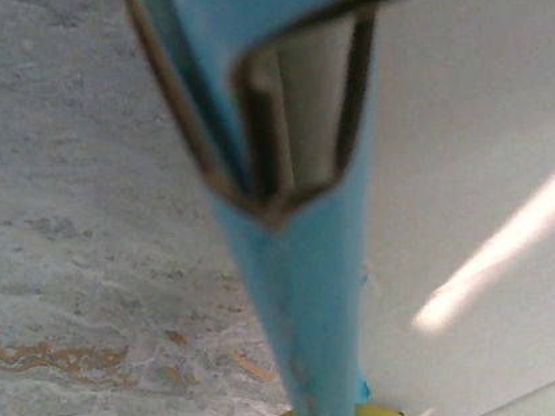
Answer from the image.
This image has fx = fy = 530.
depth to the paper box at pixel (x=538, y=119) - 11 cm.
estimated depth of the marble table at pixel (x=30, y=186) - 10 cm.
depth of the point at (x=154, y=213) - 11 cm.
the point at (x=76, y=72) distance from lens - 10 cm.
